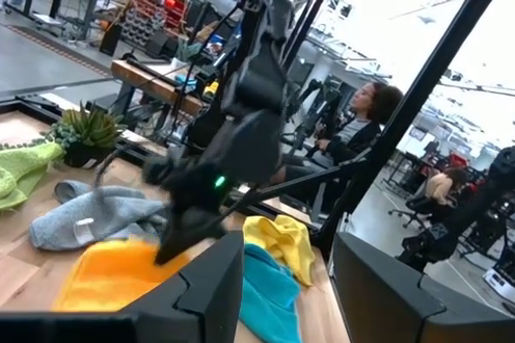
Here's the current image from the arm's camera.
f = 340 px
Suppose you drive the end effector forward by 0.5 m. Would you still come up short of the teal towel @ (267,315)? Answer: no
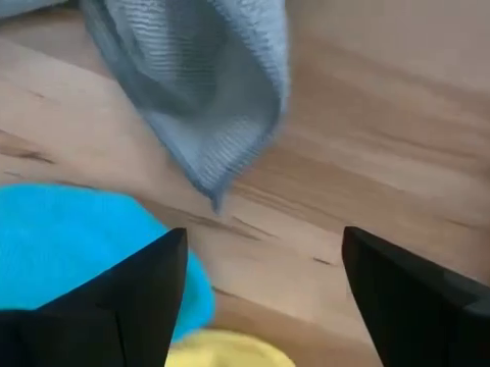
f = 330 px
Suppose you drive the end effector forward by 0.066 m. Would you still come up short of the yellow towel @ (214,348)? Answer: no
